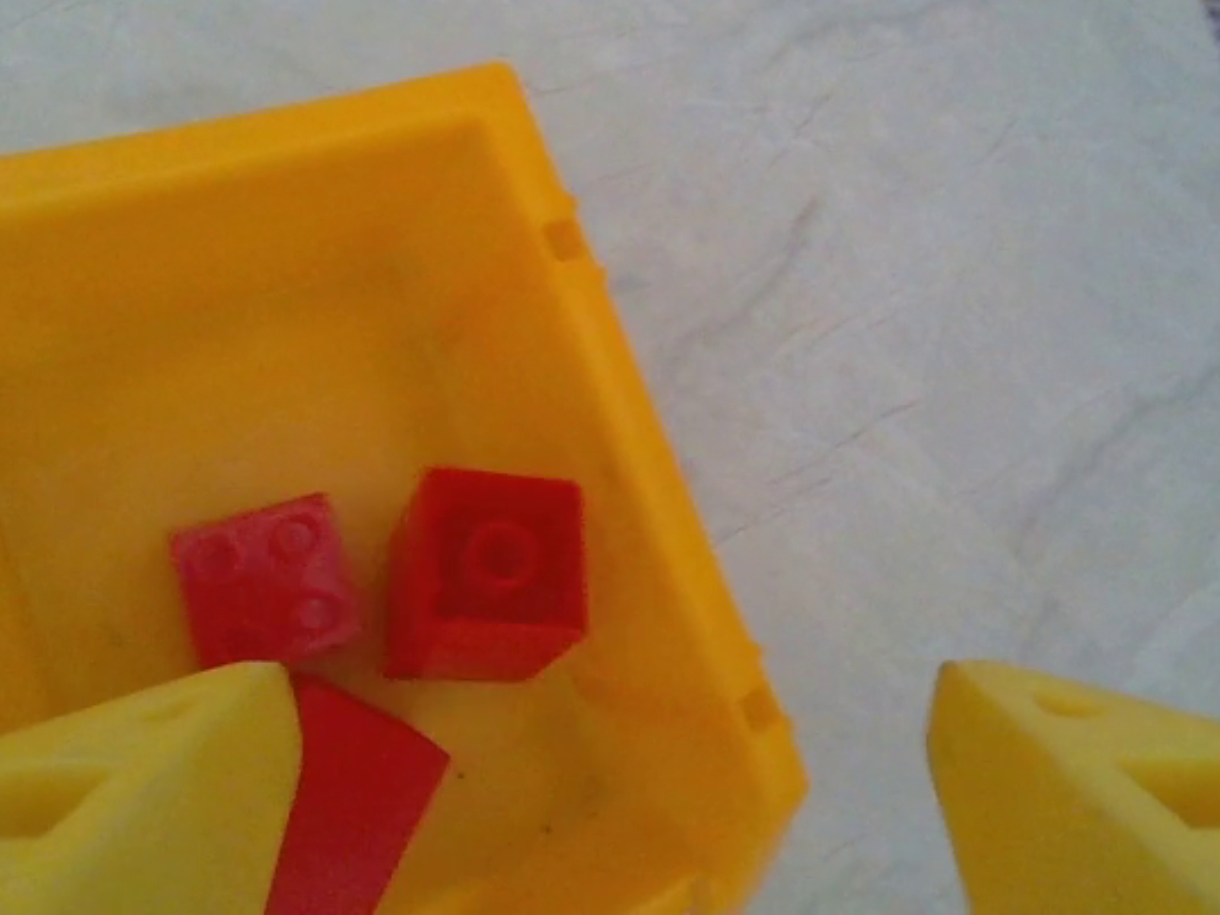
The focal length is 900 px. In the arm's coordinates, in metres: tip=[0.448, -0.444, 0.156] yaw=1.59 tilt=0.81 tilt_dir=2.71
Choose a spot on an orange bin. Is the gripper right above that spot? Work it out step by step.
Orange bin: at (231, 210)
Spot straight below the gripper: (411, 661)
Gap right in the picture ~ -0.042 m
Gap up in the picture ~ 0.076 m
Picture right, in the arm's axes = (cos(yaw), sin(yaw)) = (cos(1.59), sin(1.59)) = (-0.019, 1.000)
Picture up, in the arm's axes = (-sin(yaw), cos(yaw)) = (-1.000, -0.019)
Move = gap right * picture right + gap up * picture up = -0.042 * (-0.019, 1.000) + 0.076 * (-1.000, -0.019) = (-0.075, -0.043) m
New position = tip + move = (0.448, -0.444) + (-0.075, -0.043) = (0.373, -0.487) m
Length of the move = sqrt((-0.075)**2 + (-0.043)**2) = 0.086 m
Lined up (within 0.02 m)? 0.086 >= 0.02, so no
